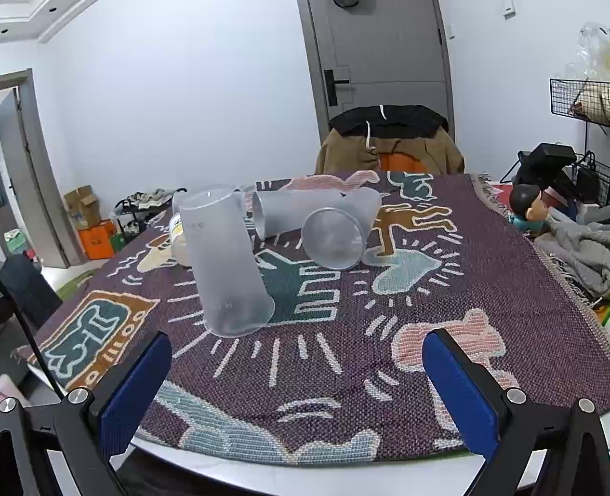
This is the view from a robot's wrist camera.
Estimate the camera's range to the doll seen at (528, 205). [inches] Around 14.2 in.
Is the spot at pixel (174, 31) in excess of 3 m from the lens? No.
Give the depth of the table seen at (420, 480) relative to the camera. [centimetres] Its depth is about 15.2 cm.
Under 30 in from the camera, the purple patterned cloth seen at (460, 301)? Yes.
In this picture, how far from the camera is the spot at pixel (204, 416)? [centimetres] 22.2 cm, roughly.
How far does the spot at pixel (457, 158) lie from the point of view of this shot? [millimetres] Around 1017 mm.
